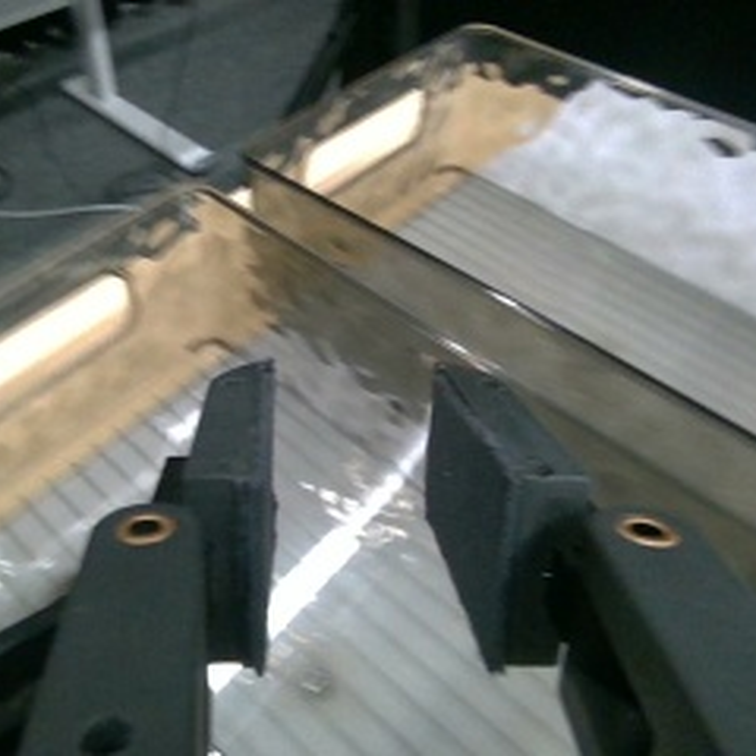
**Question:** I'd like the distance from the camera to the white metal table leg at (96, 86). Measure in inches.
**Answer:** The distance between the lens and the white metal table leg at (96, 86) is 58.9 inches.

